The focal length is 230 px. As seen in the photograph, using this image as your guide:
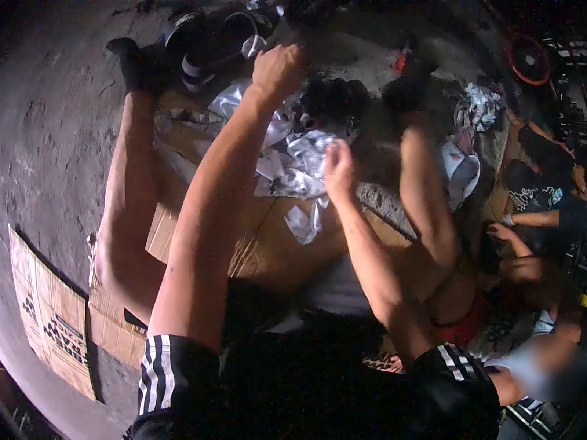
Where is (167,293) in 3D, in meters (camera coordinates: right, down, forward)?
(-0.122, 0.070, 0.185)

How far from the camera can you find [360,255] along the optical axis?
430 mm

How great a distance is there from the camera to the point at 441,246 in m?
0.483

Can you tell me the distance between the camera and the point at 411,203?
510mm

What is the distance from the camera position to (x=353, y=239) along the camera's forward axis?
1.454 ft

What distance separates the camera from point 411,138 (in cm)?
50.8

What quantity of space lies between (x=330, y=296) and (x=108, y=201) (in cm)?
54.1

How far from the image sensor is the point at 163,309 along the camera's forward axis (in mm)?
176

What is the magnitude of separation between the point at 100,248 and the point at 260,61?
0.456 metres

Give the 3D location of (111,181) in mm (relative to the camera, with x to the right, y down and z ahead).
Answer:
(-373, -81, 345)

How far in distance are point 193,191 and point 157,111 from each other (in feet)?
1.217

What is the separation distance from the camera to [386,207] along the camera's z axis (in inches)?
23.42

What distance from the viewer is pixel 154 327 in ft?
0.552

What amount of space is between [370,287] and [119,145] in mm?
590

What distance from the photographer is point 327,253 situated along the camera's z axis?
535 mm

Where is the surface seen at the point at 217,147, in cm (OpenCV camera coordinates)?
(-8.8, -8.4, 24.1)
